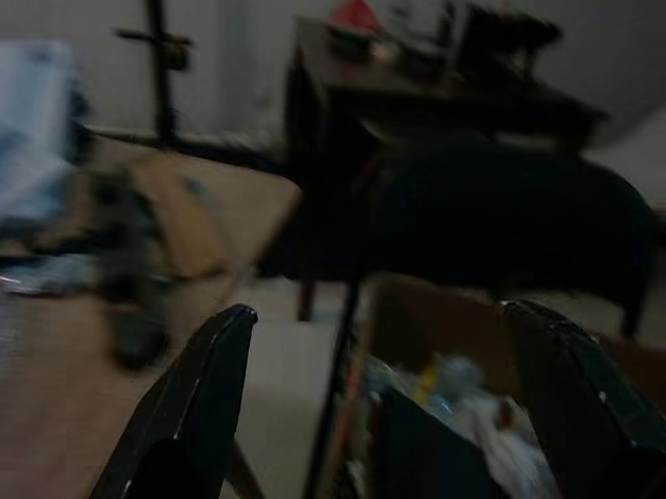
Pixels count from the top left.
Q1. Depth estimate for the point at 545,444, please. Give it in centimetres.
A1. 8.6cm from the camera.

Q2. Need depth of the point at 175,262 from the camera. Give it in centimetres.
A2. Estimated at 30.1cm.

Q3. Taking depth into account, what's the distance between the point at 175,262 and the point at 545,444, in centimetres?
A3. Around 26.8cm.

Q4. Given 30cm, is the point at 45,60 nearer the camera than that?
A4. No

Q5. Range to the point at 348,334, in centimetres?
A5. It's about 63.3cm away.

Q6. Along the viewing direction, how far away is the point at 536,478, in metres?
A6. Roughly 0.458m from the viewpoint.

